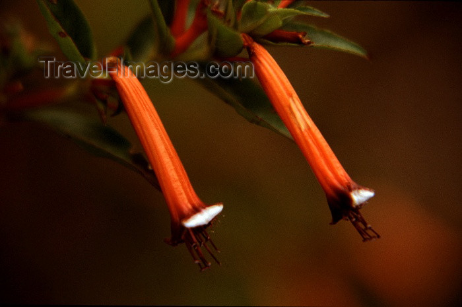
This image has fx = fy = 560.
In camera coordinates, the white flower tip at (203, 216) has a depth of 65 millimeters.
The green leaf at (94, 138) is at a depth of 75 millimeters.
The depth of the ribbed flower tube at (167, 168) is 66 millimeters.
The distance from the white flower tip at (203, 216) to the ribbed flower tube at (167, 168) is 7 millimeters.
The spot at (210, 4) and the stamen at (196, 245) are 30 millimeters apart.
A straight line from the spot at (256, 20) to the green leaf at (94, 138) would be 27 millimeters long.
